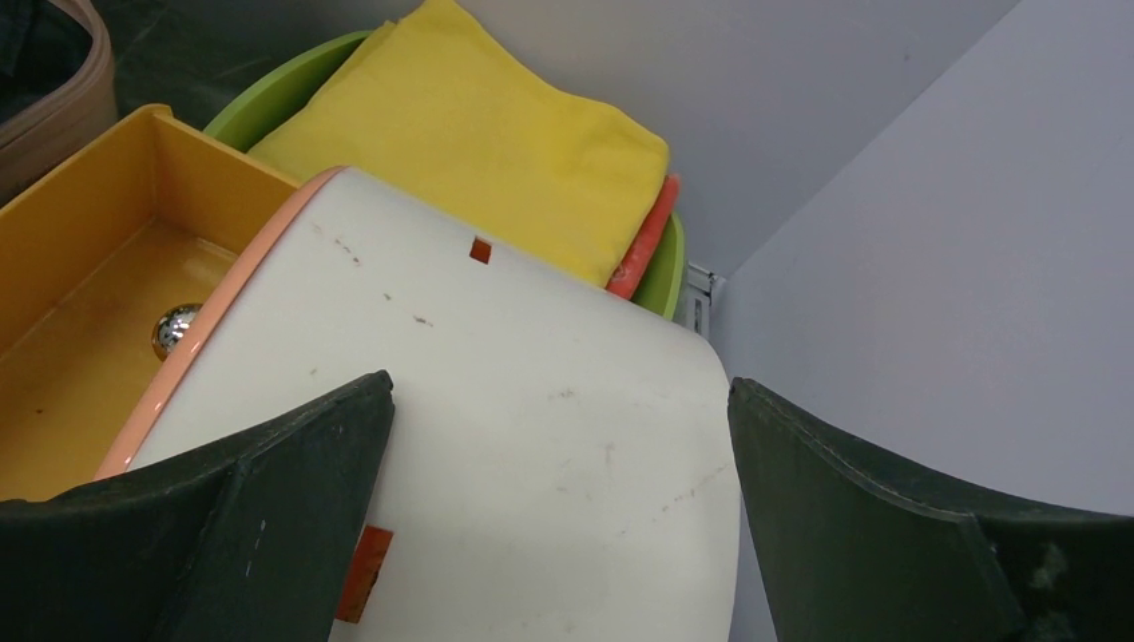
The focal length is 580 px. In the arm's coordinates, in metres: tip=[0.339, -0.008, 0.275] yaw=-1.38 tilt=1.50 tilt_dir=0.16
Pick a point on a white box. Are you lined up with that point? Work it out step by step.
White box: pixel (534, 442)
Where the gripper would land if lowered straight down: (516, 434)
Offset right in the picture ≈ 0.006 m
Offset up in the picture ≈ -0.001 m
Picture right, in the arm's axes = (cos(yaw), sin(yaw)) = (cos(-1.38), sin(-1.38)) = (0.190, -0.982)
Picture up, in the arm's axes = (-sin(yaw), cos(yaw)) = (0.982, 0.190)
Move = offset right × picture right + offset up × picture up = 0.006 × (0.190, -0.982) + (-0.001) × (0.982, 0.190) = (0.000, -0.006) m
Target = tip + move = (0.339, -0.008) + (0.000, -0.006) = (0.339, -0.014) m
Length of the move = √(0.000² + (-0.006)²) = 0.006 m
Lined up (within 0.02 m)? 0.006 < 0.02, so yes
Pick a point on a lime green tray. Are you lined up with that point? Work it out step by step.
Lime green tray: pixel (288, 87)
Where the gripper would land if lowered straight down: (516, 434)
Offset right in the picture ≈ -0.146 m
Offset up in the picture ≈ 0.329 m
Picture right, in the arm's axes = (cos(yaw), sin(yaw)) = (cos(-1.38), sin(-1.38)) = (0.190, -0.982)
Picture up, in the arm's axes = (-sin(yaw), cos(yaw)) = (0.982, 0.190)
Move = offset right × picture right + offset up × picture up = -0.146 × (0.190, -0.982) + 0.329 × (0.982, 0.190) = (0.295, 0.206) m
Target = tip + move = (0.339, -0.008) + (0.295, 0.206) = (0.634, 0.198) m
Length of the move = √(0.295² + 0.206²) = 0.360 m
Lined up (within 0.02 m)? 0.360 ≥ 0.02, so no
